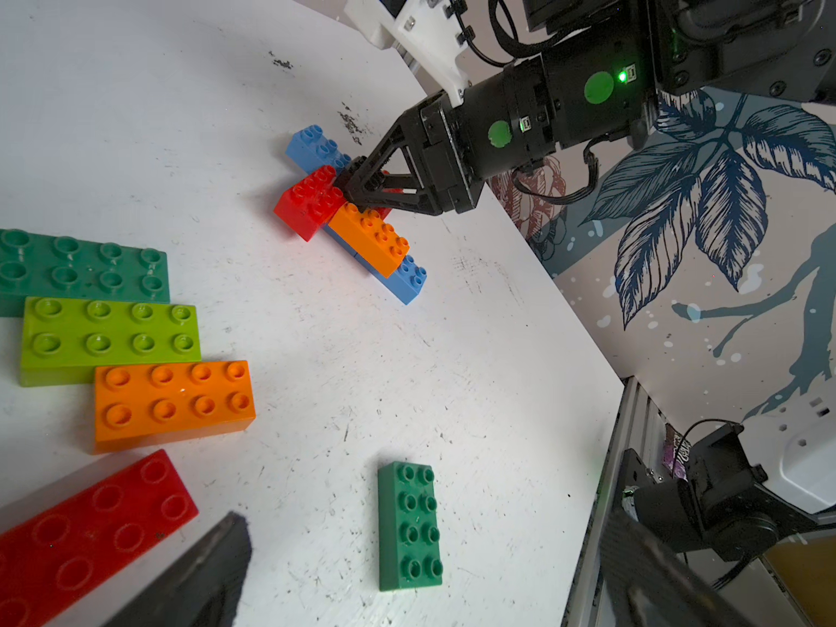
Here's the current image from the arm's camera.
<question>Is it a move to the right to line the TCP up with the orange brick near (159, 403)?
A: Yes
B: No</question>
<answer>B</answer>
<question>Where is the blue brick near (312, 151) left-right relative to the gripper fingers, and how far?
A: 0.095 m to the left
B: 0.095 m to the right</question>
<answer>A</answer>
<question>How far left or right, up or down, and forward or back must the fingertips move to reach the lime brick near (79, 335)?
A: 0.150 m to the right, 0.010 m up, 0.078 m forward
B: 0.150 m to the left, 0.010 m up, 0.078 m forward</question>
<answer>B</answer>
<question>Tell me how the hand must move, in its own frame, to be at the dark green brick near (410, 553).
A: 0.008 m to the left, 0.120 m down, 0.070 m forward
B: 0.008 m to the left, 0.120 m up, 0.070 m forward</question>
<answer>A</answer>
